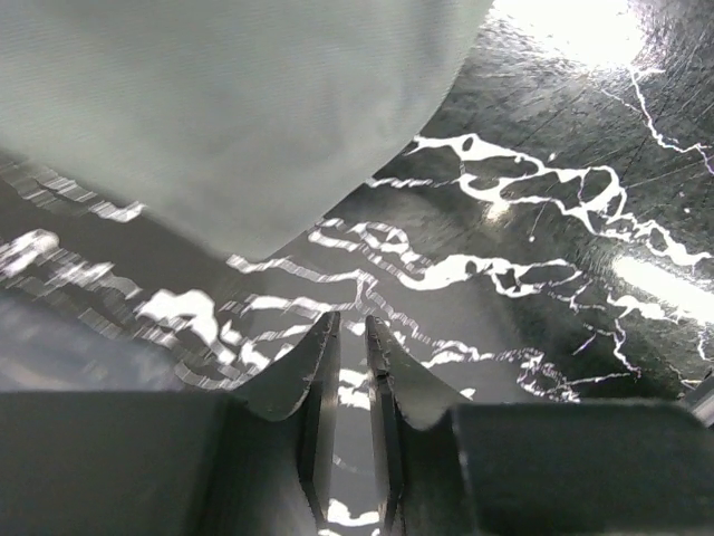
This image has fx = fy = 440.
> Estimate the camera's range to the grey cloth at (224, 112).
about 18.1 cm
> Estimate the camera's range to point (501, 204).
about 20.1 cm
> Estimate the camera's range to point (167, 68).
about 17.3 cm
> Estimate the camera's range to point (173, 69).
about 17.4 cm
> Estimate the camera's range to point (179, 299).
about 23.0 cm
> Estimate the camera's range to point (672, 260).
about 21.4 cm
